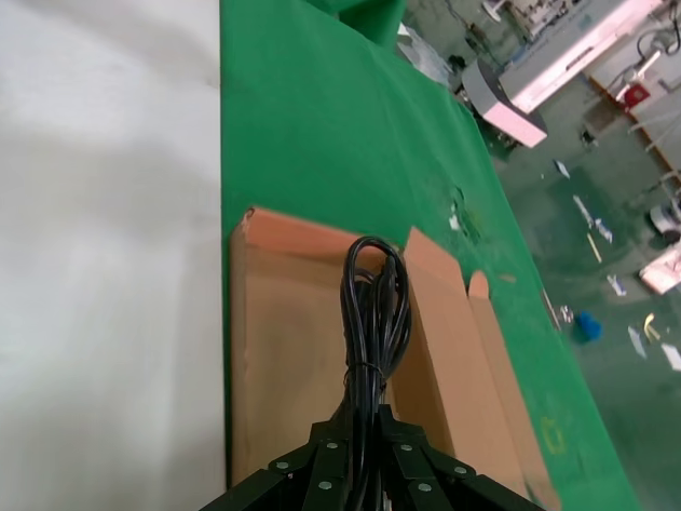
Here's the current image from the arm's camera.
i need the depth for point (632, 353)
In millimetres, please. 2680
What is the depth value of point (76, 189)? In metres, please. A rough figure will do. 0.33
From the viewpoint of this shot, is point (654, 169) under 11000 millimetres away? Yes
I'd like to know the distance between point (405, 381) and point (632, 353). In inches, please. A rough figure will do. 116
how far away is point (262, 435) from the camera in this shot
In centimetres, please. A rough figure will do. 32
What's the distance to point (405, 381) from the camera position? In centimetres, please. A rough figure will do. 42
